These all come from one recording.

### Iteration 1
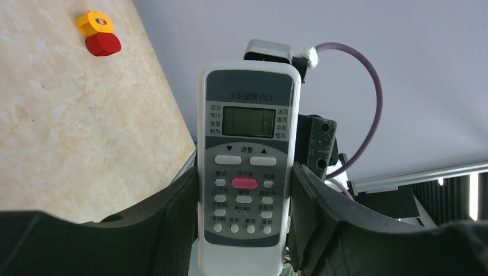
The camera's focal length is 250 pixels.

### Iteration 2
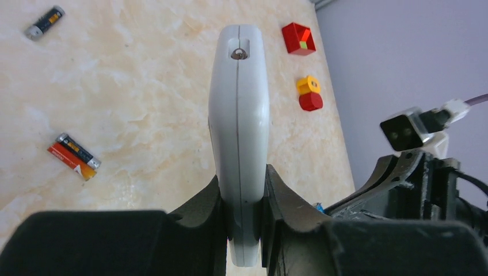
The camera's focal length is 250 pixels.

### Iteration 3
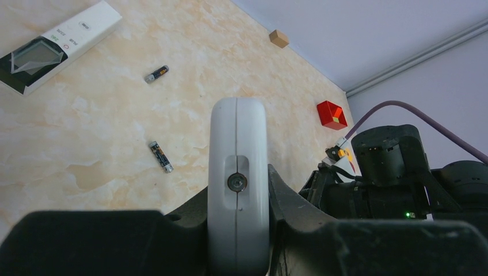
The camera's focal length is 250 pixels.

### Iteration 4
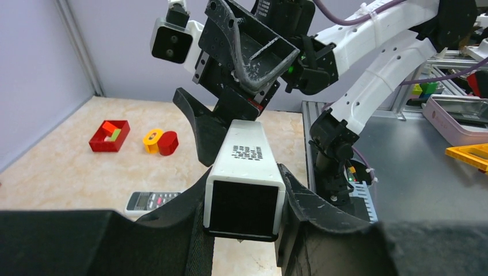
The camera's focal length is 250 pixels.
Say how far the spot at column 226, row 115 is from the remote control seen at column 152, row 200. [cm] 30.6
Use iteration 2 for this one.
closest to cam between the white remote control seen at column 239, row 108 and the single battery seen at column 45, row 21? white remote control
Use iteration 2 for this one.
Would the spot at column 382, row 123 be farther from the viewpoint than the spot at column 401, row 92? no
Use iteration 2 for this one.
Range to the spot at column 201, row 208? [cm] 8.6
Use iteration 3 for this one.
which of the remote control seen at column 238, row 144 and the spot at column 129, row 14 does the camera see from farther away spot at column 129, row 14
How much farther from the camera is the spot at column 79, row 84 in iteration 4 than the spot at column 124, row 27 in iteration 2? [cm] 52.3
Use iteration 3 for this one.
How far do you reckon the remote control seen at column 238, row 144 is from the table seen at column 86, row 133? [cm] 25.0
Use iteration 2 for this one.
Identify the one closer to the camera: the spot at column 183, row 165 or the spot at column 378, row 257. spot at column 378, row 257
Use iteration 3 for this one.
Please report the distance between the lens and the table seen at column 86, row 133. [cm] 26.1
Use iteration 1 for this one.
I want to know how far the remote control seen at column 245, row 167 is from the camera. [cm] 13.2
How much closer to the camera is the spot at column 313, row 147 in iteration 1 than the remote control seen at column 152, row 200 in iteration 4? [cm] 29.2
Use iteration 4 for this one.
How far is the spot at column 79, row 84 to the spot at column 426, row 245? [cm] 99.4
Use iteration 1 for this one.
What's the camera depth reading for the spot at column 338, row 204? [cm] 8.4
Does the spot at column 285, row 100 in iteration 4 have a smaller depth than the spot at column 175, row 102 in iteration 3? no
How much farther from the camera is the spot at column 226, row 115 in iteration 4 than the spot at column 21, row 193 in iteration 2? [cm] 9.6
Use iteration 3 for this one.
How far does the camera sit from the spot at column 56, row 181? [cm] 22.8
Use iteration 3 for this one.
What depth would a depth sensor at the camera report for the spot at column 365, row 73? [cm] 89.9
